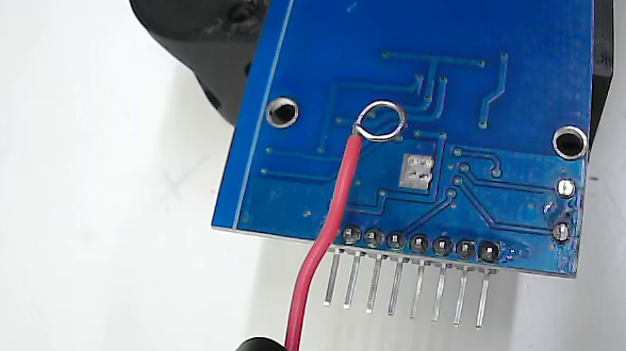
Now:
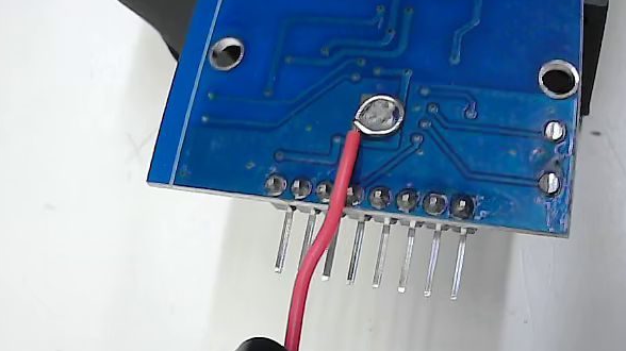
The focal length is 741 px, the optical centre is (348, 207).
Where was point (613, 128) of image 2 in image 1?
[609, 174]
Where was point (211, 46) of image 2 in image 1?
[268, 105]
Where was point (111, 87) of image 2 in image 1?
[147, 127]
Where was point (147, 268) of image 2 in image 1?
[186, 296]
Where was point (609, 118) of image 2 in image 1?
[606, 165]
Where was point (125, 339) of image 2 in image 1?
out of view
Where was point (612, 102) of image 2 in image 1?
[609, 151]
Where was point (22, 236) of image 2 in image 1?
[62, 264]
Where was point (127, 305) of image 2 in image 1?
[166, 330]
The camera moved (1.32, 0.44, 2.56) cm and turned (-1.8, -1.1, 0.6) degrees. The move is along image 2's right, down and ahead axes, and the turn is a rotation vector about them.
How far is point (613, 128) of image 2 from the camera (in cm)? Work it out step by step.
Match in image 1: (609, 174)
Lens distortion: too large to triangulate
Depth: about 20.8 cm
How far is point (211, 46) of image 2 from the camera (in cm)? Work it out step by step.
Match in image 1: (268, 105)
Lens distortion: too large to triangulate
Depth: about 15.7 cm
